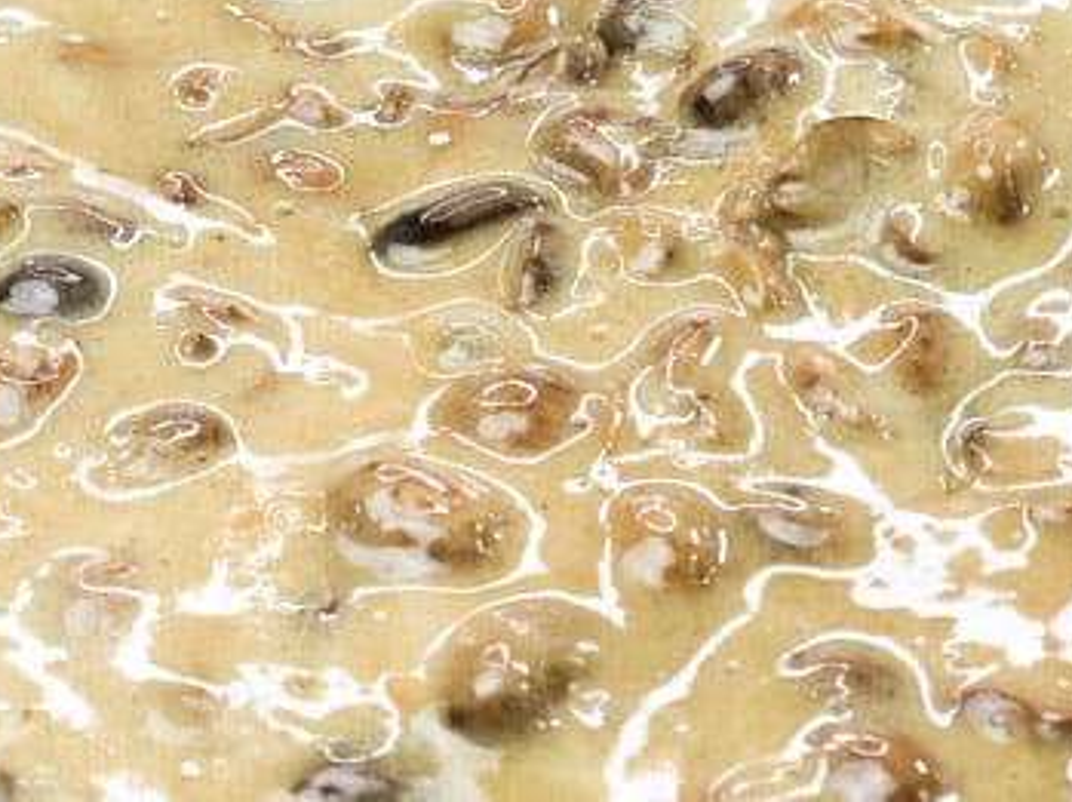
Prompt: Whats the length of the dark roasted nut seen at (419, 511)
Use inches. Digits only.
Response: 0.6

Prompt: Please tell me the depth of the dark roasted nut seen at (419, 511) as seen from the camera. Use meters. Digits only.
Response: 0.281

